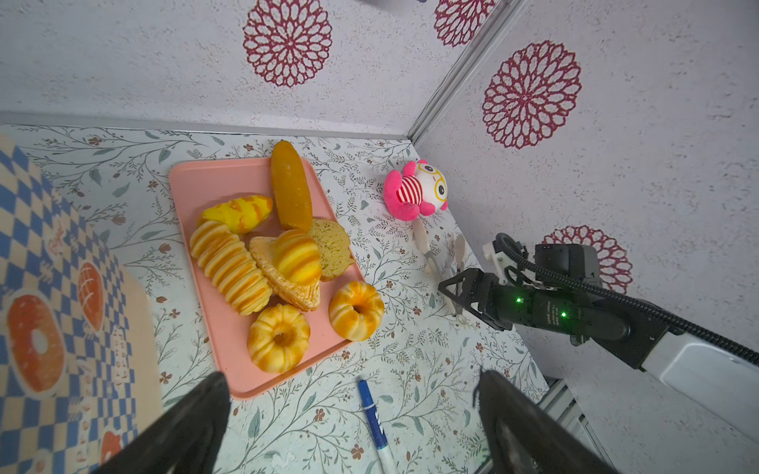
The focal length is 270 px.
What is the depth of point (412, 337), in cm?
51.5
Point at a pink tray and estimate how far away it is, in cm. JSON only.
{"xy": [206, 183], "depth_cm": 47.8}
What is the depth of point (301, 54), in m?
0.536
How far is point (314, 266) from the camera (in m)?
0.400
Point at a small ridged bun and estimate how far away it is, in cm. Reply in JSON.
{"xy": [280, 330], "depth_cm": 38.3}
